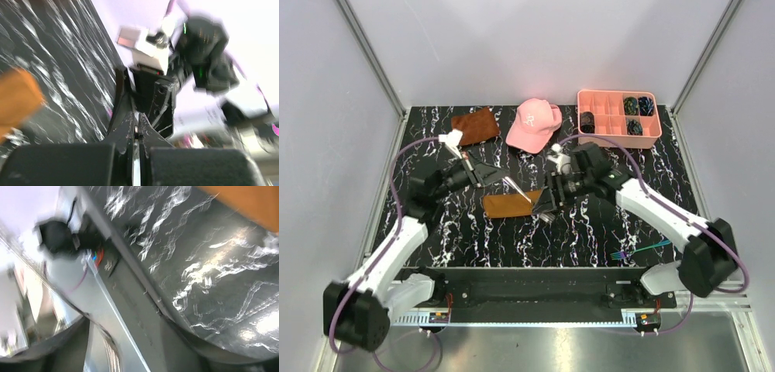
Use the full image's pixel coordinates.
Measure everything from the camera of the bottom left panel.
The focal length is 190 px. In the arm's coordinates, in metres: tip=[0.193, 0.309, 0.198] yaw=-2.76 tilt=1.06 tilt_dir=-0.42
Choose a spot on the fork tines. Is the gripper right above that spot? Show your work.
Fork tines: at (115, 365)
Going straight down, the gripper lands at: (229, 290)
Gap right in the picture ~ -0.298 m
Gap up in the picture ~ -0.267 m
Picture right, in the arm's axes = (cos(yaw), sin(yaw)) = (cos(-2.76), sin(-2.76)) = (-0.928, -0.372)
Picture up, in the arm's axes = (-sin(yaw), cos(yaw)) = (0.372, -0.928)
Move = gap right * picture right + gap up * picture up = -0.298 * (-0.928, -0.372) + (-0.267) * (0.372, -0.928) = (0.177, 0.359) m
Target = tip + move = (0.193, 0.309) + (0.177, 0.359) = (0.370, 0.668) m
Length of the move = sqrt(0.177**2 + 0.359**2) = 0.400 m
Lined up (within 0.02 m)? 0.400 >= 0.02, so no
